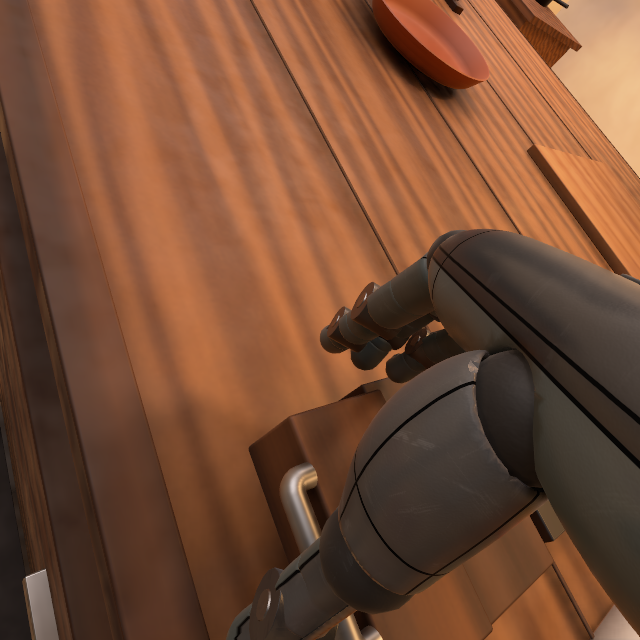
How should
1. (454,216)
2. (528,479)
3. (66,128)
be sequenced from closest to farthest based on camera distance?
(528,479), (66,128), (454,216)

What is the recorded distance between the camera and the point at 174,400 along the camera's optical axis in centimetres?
25.5

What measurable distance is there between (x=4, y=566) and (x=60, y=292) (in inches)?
32.32

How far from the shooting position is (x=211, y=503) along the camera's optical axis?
0.778 feet

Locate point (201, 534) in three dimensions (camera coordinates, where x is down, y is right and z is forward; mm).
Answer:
(107, -59, 227)

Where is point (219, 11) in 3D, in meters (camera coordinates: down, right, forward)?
(-0.342, -0.111, 0.503)

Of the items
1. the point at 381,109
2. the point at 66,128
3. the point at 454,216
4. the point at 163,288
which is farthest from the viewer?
the point at 381,109

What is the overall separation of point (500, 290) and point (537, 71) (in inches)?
56.72

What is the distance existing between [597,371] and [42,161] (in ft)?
0.940

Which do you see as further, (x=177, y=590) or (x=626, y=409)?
(x=177, y=590)

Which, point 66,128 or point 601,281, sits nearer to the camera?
point 601,281

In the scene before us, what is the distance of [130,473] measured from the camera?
0.646 ft

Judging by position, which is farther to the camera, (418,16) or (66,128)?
(418,16)

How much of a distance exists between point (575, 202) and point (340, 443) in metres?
0.761

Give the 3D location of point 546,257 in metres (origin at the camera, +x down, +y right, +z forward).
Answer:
(-0.014, 0.050, 0.100)

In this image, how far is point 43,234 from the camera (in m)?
0.232

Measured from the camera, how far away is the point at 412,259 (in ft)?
1.483

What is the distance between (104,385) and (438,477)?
174mm

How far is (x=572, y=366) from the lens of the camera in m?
0.072

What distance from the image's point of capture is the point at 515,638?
11.48 inches

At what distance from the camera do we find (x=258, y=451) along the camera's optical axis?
0.210 metres

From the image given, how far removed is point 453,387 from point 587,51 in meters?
5.671

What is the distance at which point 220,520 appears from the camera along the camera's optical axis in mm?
235
